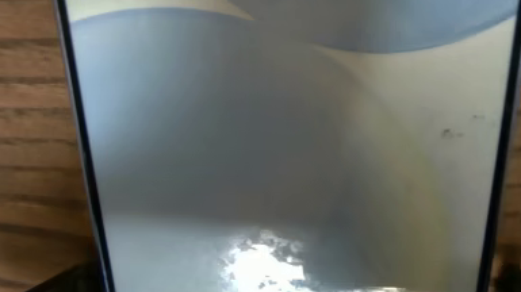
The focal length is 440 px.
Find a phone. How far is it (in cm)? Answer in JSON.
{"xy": [295, 30], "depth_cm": 7.4}
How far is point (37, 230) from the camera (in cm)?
9.2
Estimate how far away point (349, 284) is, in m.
0.091
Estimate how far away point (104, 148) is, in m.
0.082
